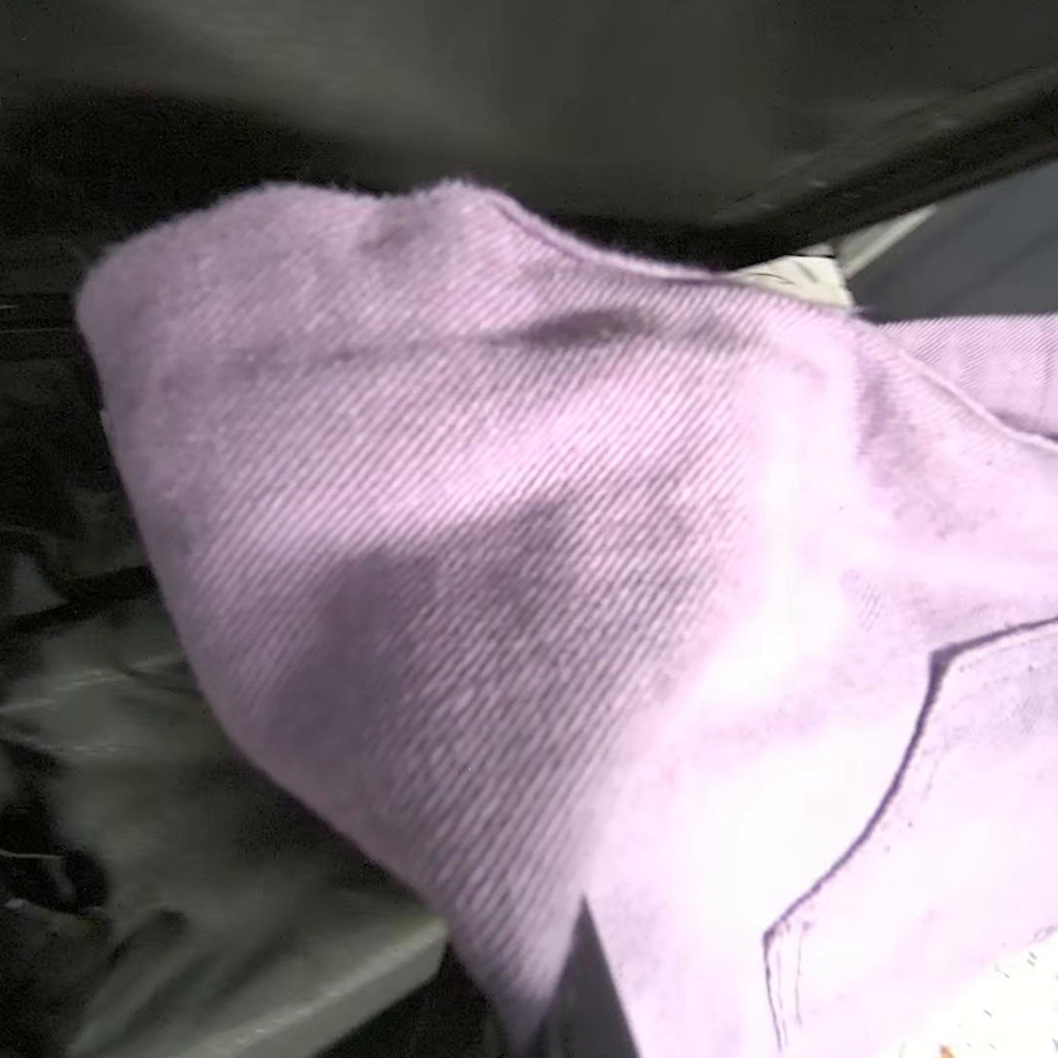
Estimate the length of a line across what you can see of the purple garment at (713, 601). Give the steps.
Physical span ≈ 21.1 cm
Opposite edges: (448, 186), (960, 986)
Span in the image = √((960 − 448)² + (986 − 186)²) = 950 px
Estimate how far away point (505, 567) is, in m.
0.092
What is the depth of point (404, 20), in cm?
12.2
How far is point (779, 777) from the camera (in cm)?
12.8
